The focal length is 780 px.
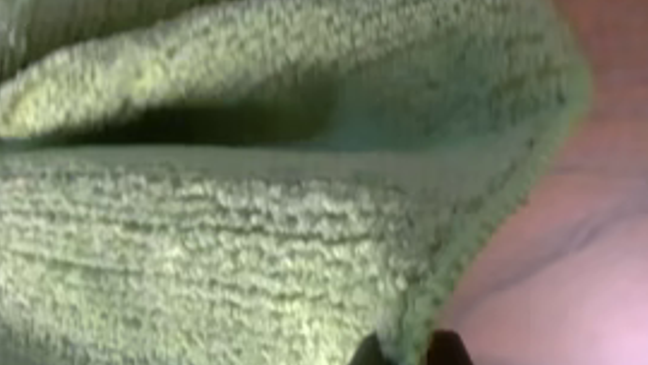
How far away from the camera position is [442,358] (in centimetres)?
8.4

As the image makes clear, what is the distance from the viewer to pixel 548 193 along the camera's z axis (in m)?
0.224

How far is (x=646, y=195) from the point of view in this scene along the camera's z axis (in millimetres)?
204

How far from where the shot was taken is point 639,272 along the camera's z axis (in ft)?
0.688

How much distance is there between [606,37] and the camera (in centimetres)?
20.3

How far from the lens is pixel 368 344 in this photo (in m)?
0.089

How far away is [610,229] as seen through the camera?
21.3 centimetres

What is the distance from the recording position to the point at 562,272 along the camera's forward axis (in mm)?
225

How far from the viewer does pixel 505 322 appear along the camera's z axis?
24.2cm
